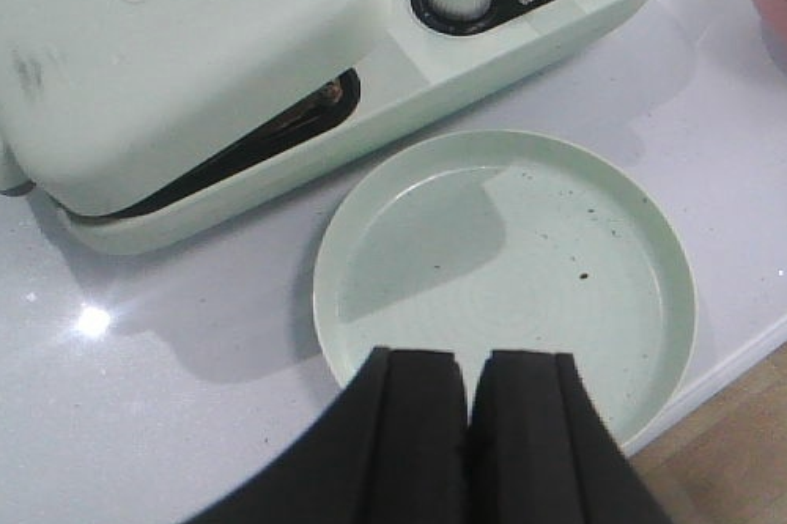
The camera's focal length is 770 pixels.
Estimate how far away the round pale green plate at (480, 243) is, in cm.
37.5
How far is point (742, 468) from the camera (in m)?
1.154
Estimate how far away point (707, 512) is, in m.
1.120
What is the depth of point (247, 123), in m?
0.322
